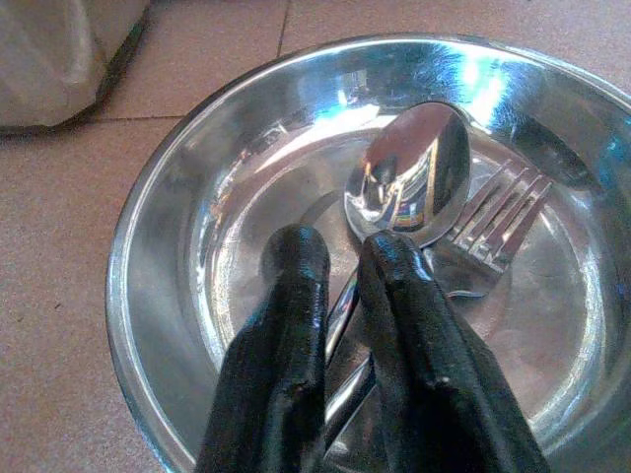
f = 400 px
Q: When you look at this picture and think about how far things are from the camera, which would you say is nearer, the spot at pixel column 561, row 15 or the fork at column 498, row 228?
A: the fork at column 498, row 228
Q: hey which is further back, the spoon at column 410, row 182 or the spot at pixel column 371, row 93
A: the spot at pixel column 371, row 93
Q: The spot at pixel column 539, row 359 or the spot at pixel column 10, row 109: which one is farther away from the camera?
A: the spot at pixel column 10, row 109
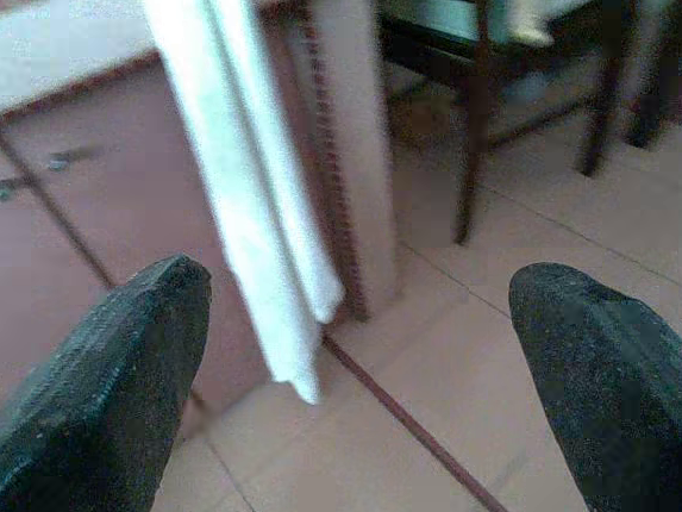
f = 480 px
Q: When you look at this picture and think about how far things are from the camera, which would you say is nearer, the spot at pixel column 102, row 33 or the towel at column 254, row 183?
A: the spot at pixel column 102, row 33
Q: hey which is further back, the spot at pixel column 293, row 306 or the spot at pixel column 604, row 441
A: the spot at pixel column 293, row 306
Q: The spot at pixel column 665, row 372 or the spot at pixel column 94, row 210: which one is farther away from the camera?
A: the spot at pixel column 94, row 210
